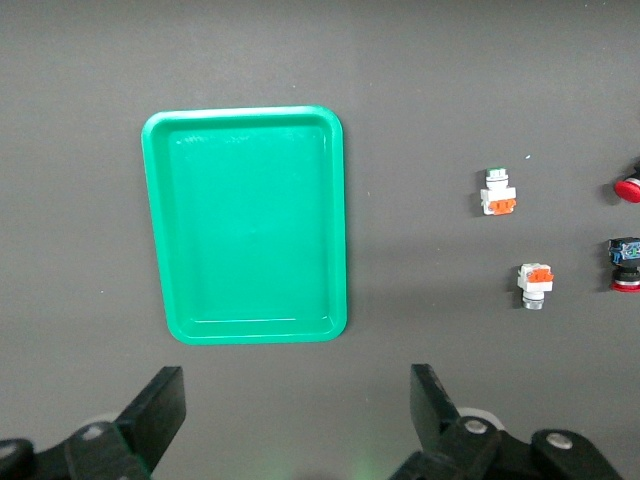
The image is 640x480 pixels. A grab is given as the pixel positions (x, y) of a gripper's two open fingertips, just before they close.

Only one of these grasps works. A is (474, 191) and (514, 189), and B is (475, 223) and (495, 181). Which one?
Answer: A

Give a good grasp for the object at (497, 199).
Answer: [[474, 186], [516, 188]]

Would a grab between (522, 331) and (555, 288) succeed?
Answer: No

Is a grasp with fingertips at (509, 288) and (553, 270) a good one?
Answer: Yes

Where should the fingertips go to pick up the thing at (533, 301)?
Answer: [[505, 285], [555, 280]]

